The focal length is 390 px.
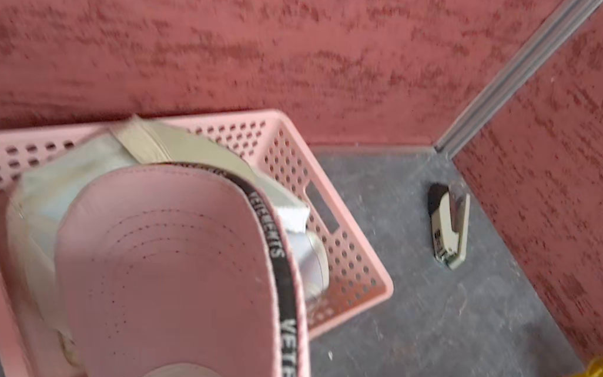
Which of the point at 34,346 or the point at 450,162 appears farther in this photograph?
the point at 450,162

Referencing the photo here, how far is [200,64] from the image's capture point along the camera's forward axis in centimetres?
46.9

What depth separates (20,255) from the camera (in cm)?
31.1

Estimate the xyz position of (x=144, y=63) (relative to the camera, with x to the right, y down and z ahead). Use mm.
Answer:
(-168, -121, 439)

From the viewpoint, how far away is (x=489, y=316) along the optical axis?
0.593 meters

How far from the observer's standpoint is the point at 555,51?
71.3cm

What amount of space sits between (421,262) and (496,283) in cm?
15.5

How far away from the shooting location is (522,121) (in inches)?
29.77

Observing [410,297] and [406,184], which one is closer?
[410,297]

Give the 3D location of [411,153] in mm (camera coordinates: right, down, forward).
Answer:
(204, -56, 766)

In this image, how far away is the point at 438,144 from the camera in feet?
2.816

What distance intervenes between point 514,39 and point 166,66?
566mm

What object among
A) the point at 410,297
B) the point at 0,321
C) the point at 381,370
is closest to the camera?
the point at 0,321

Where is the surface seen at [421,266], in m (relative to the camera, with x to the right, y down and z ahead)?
(0.179, 0.112, 0.589)

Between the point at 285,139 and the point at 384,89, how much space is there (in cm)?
22.5

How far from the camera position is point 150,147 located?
36.1cm

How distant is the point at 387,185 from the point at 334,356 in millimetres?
318

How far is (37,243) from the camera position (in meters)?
0.329

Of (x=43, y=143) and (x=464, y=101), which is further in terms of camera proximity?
(x=464, y=101)

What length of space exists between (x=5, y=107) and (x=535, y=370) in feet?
2.430

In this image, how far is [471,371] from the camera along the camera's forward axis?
20.05 inches

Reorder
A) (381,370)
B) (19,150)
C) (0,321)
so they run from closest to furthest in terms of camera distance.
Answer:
(0,321) < (19,150) < (381,370)

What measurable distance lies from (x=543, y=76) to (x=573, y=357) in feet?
1.453
